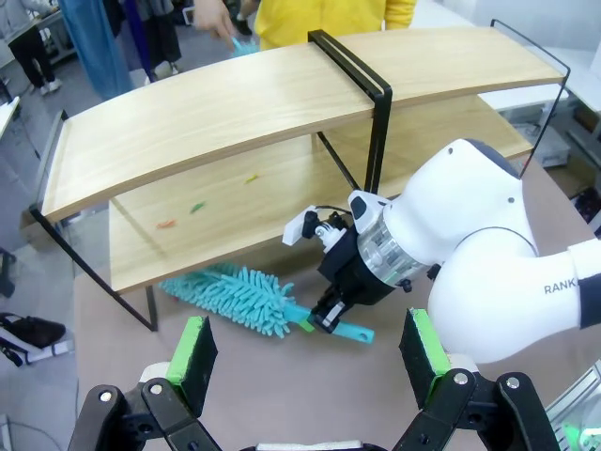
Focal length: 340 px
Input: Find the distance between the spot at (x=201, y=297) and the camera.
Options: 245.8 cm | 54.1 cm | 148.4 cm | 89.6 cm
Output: 54.1 cm
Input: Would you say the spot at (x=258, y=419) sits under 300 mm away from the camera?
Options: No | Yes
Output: No
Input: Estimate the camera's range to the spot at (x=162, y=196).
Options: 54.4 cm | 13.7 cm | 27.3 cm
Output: 54.4 cm
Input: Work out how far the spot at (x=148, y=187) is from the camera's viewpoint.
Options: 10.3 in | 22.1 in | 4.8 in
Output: 22.1 in
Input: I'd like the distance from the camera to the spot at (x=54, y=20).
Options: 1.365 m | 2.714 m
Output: 2.714 m
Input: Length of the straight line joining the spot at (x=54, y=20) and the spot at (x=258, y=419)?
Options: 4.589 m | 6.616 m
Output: 4.589 m
